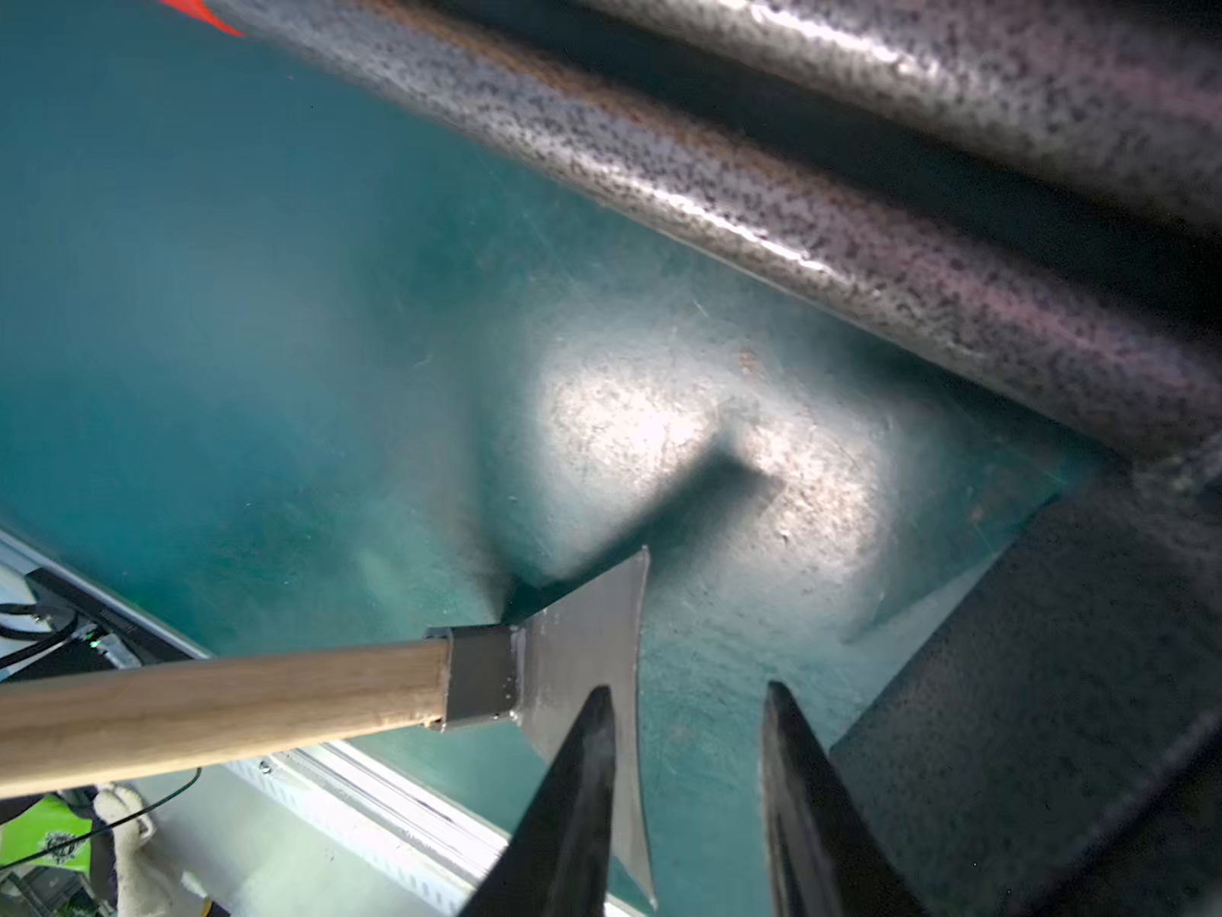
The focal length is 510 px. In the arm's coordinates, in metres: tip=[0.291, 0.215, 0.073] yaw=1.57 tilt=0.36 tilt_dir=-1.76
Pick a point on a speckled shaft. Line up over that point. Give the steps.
Speckled shaft: pixel (1077, 354)
Spot straight below the gripper: (771, 538)
Error right in the image ≈ 0.051 m
Error up in the image ≈ 0.063 m
Image right, in the arm's axes = (cos(yaw), sin(yaw)) = (cos(1.57), sin(1.57)) = (0.001, 1.000)
Image up, in the arm's axes = (-sin(yaw), cos(yaw)) = (-1.000, 0.001)
Move = error right × image right + error up × image up = 0.051 × (0.001, 1.000) + 0.063 × (-1.000, 0.001) = (-0.063, 0.051) m
New position = tip + move = (0.291, 0.215) + (-0.063, 0.051) = (0.228, 0.266) m
Length of the move = √((-0.063)² + 0.051²) = 0.081 m
Lined up to begin with (within 0.02 m)? 0.081 ≥ 0.02, so no
